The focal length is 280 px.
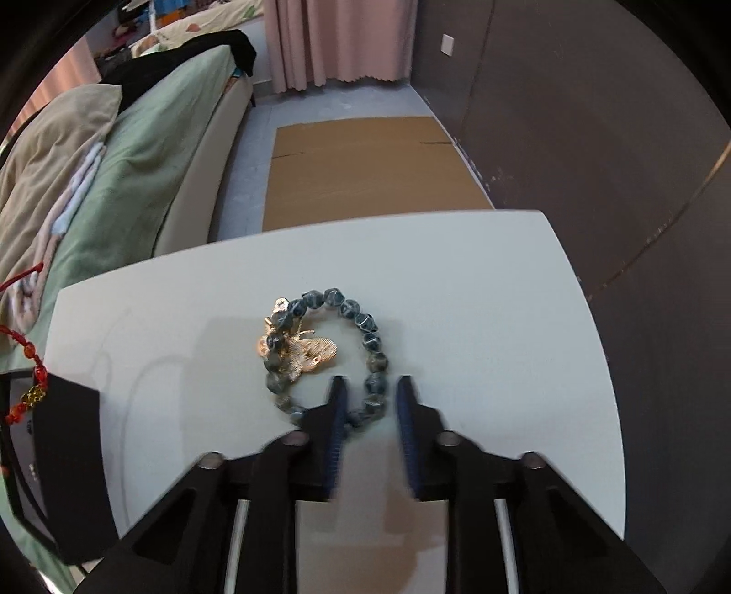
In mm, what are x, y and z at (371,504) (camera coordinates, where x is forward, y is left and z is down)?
(106, -1, 85)

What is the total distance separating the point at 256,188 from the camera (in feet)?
2.595

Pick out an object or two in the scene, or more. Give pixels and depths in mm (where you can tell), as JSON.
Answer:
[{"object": "grey bead bracelet", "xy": [366, 322]}, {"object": "tabletop", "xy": [480, 283], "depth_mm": 148}]

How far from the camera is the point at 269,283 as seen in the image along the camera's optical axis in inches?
5.82

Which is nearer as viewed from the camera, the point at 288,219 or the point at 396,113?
the point at 288,219

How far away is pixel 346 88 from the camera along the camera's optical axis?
1.114m

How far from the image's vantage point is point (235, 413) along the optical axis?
121 millimetres

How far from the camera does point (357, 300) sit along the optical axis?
0.144 m

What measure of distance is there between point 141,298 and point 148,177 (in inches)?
14.43

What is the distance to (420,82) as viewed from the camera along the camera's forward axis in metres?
1.026

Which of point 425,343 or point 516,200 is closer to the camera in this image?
point 425,343

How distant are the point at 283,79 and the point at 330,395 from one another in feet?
4.901

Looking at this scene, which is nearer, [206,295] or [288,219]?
[206,295]

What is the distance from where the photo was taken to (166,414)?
11.7 cm

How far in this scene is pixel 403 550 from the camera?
0.096m

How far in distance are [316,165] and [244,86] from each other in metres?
0.590

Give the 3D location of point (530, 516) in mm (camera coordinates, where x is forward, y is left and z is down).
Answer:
(46, -38, 48)

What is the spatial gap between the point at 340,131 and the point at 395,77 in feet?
1.890
